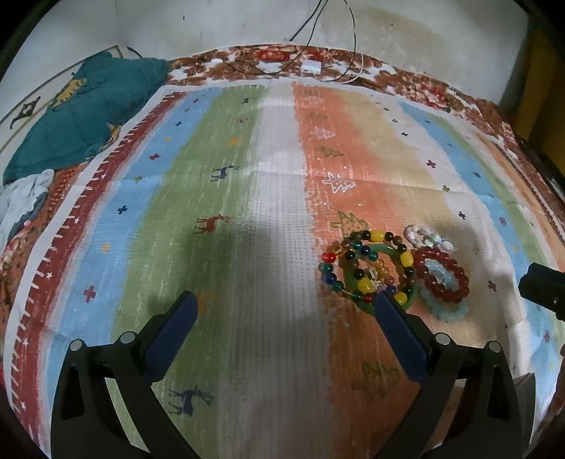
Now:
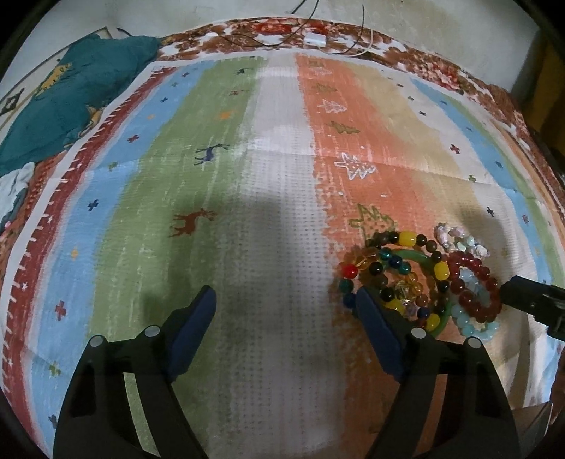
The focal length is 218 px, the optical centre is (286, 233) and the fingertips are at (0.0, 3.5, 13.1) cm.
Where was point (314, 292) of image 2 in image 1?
[303, 273]
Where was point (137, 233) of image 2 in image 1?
[167, 231]
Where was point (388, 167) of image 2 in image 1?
[365, 183]
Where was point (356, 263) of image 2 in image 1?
[334, 252]
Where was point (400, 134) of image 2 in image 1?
[379, 154]
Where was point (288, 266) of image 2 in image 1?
[284, 254]
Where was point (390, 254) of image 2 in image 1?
[360, 245]
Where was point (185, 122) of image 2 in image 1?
[200, 146]
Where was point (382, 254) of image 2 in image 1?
[354, 244]
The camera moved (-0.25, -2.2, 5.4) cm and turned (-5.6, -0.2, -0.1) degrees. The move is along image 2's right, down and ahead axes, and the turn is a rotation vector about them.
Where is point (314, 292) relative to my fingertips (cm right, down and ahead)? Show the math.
In image 1: (303, 273)
Lens distortion: small
With the camera's turn undone = (303, 273) rotated by (5.6, 0.2, 0.1) degrees = (303, 251)
Disparity in y = 251 - 292 = -41 px
Pixels from centre = 251 - 233 = 18 px
Depth = (focal length * move down - pixels from centre * move ahead) / disparity = (218 * (-2.2) - 18 * 5.4) / (-41) = (-479.6 - 97.2) / (-41) = -576.8 / (-41) = 14.1 cm
Right of the camera ~ 1.9 cm
Down from the camera ~ 4.0 cm
From the fingertips = (right, down, depth) - fingertips = (1.9, 4.0, 14.1) - (0.0, 3.5, 13.1) = (1.9, 0.5, 1.0) cm
Between the fingers? maybe
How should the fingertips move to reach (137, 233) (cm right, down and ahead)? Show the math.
In image 1: (167, 231)
Lens distortion: too large to triangulate
Depth ~ 14.8 cm
Right of the camera ~ -12.2 cm
Down from the camera ~ 0.0 cm
From the fingertips = (right, down, depth) - fingertips = (-12.2, 0.0, 14.8) - (0.0, 3.5, 13.1) = (-12.2, -3.5, 1.7) cm
Between the fingers? no
